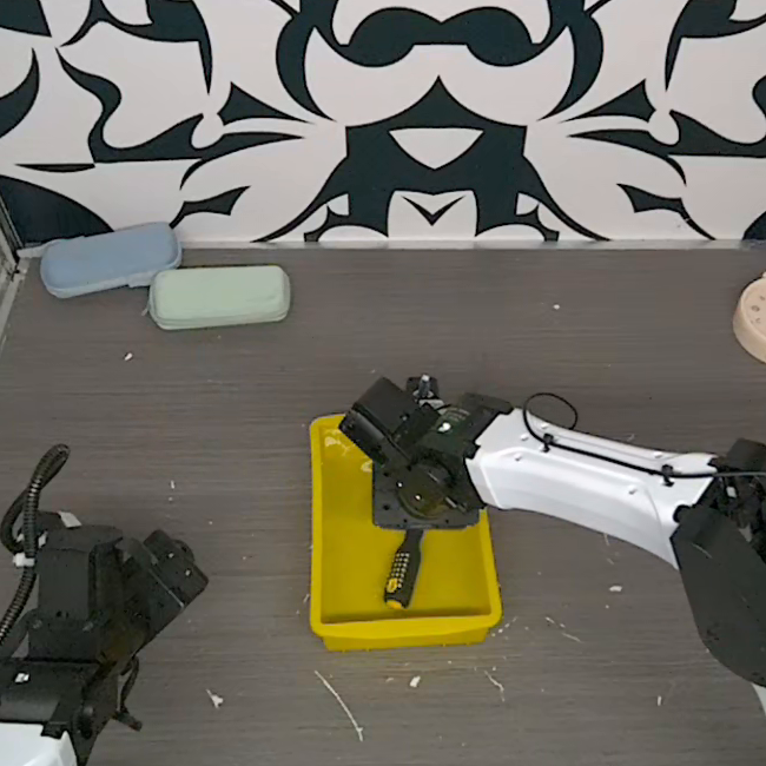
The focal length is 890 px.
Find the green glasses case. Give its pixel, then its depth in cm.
(231, 292), 114.5 cm
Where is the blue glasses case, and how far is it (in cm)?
(68, 268), 118.1 cm
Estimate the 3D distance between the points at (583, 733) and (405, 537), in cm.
25.2
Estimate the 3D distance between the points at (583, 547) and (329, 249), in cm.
55.5
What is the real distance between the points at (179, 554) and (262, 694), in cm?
18.1
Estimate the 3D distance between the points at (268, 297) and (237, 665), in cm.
44.6
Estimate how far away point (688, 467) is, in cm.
56.7
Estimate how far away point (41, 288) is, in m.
1.163
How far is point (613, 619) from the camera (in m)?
0.906
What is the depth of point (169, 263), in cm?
118.1
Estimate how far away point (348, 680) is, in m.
0.865
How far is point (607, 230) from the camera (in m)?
1.274
